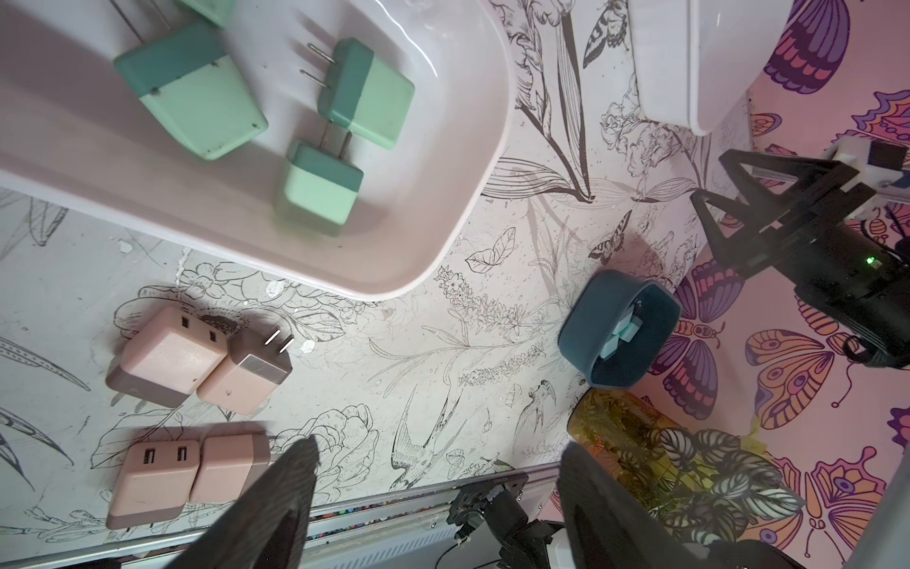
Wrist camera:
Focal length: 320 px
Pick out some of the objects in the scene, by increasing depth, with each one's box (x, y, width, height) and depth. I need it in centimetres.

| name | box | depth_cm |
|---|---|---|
| green charger plug | [111, 1, 157, 159] | 14.1 |
| white plastic tray | [0, 0, 514, 300] | 14.9 |
| green charger plug | [300, 37, 115, 112] | 18.0 |
| pink charger plug | [106, 305, 122, 103] | 18.5 |
| green charger plug | [274, 125, 90, 112] | 18.9 |
| pink charger plug | [106, 441, 94, 89] | 21.1 |
| pink charger plug | [197, 328, 96, 87] | 21.4 |
| pink charger plug | [190, 434, 81, 69] | 23.7 |
| white plastic container | [628, 0, 165, 136] | 27.4 |
| blue square container | [558, 270, 123, 119] | 44.1 |

